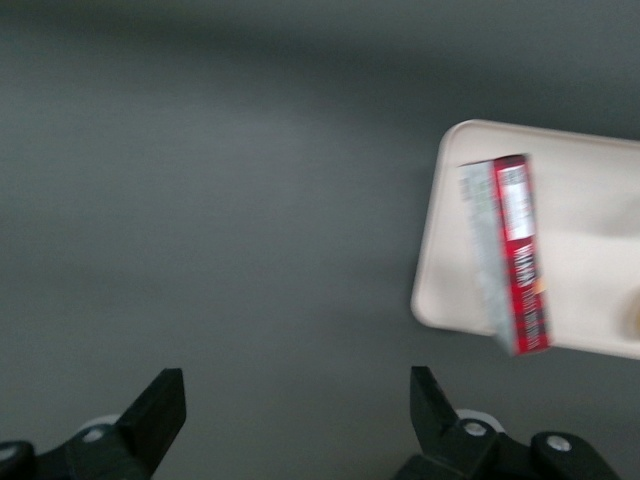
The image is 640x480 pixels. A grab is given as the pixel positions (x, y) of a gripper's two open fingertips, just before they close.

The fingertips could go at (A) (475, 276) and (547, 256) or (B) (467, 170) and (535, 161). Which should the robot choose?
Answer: A

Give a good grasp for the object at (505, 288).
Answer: [[477, 274], [544, 248]]

